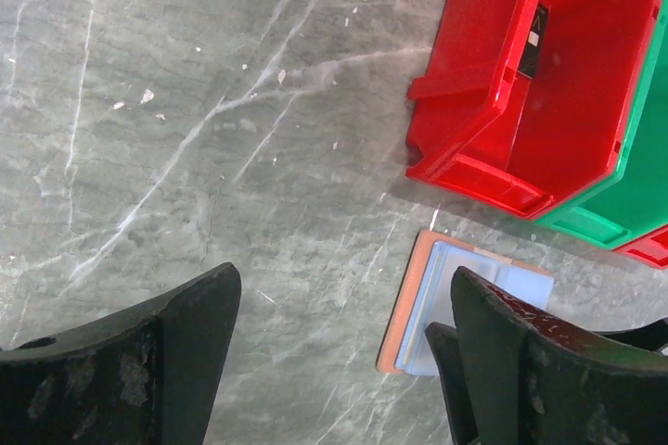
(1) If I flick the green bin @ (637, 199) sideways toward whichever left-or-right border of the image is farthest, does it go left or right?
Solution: left
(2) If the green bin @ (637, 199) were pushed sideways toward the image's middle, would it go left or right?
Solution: left
